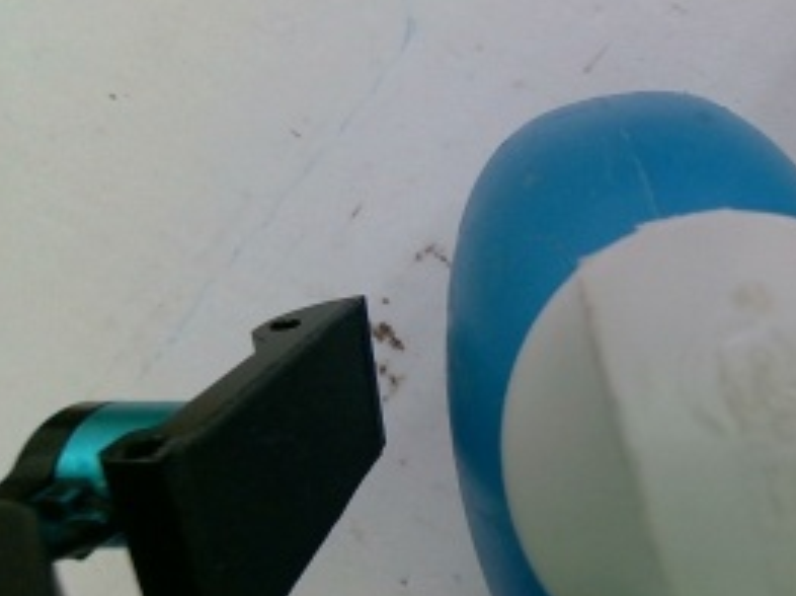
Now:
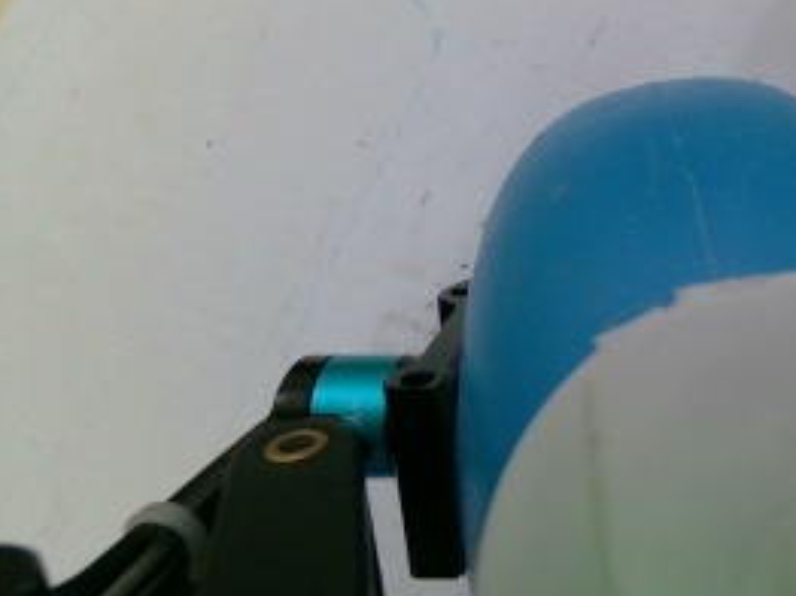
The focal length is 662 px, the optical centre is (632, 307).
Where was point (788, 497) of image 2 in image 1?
moved
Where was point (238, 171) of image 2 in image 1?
[141, 137]
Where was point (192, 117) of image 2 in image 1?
[101, 62]
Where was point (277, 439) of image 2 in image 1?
on the gripper
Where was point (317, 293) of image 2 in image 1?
[202, 300]
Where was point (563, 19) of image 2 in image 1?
[560, 36]
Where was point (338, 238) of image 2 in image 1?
[242, 239]
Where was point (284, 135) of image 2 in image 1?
[205, 105]
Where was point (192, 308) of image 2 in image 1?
[45, 289]
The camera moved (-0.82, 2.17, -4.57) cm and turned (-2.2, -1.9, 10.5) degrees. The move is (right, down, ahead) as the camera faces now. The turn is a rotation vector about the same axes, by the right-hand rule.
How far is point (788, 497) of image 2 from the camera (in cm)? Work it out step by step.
Same point in image 1: it moved, so can't triangulate
Estimated depth ≈ 6.3 cm
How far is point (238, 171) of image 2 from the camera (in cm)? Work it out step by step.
Same point in image 1: (141, 137)
Lens distortion: small
Without the rotation = (141, 137) rotated by (2.2, 1.9, -10.5) degrees = (146, 204)
Disparity in x = 146 − 238 = -92 px
Pixels from centre = 146 − 632 = -486 px
Depth = (focal length × move right − pixels from centre × move ahead) ÷ disparity = (662 × (-0.82) − (-486) × (-4.57)) ÷ (-92) = (-542.84 − 2221.02) ÷ (-92) = -2763.86 ÷ (-92) = 30.0 cm
